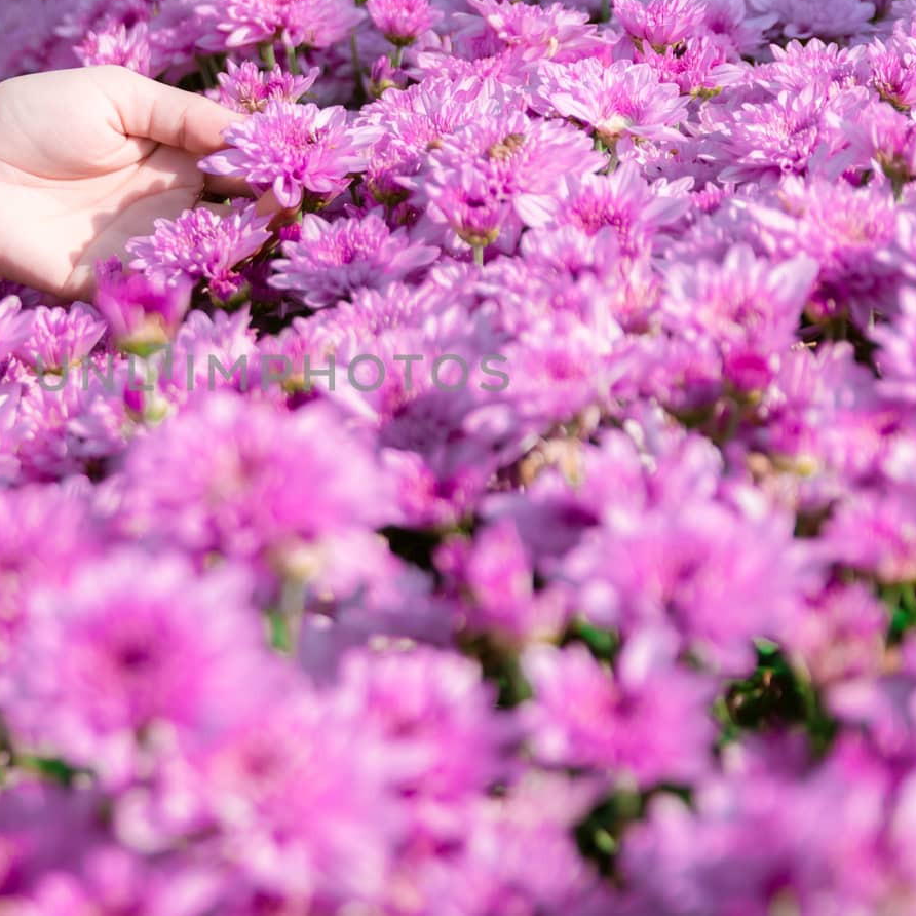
**Question:** Find the depth of the purple chrysanthemum flower at pixel 255,488. In cm, please.
**Answer:** ~36.0 centimetres

**Question:** what is distance of the pink chrysanthemum flower at pixel 294,151 to the camera
In cm, please.
**Answer:** ~54.5 centimetres

**Question:** What's the straight distance from the pink chrysanthemum flower at pixel 294,151 over to the purple chrysanthemum flower at pixel 255,488? In cm, please.
**Answer:** ~21.2 centimetres

**Question:** Is the distance from the camera to the spot at pixel 451,385 greater than the distance to the spot at pixel 507,41?
**Answer:** no

**Question:** Any idea how far the spot at pixel 422,359 is from the spot at pixel 451,385? In cm, please.
**Answer:** ~1.1 centimetres

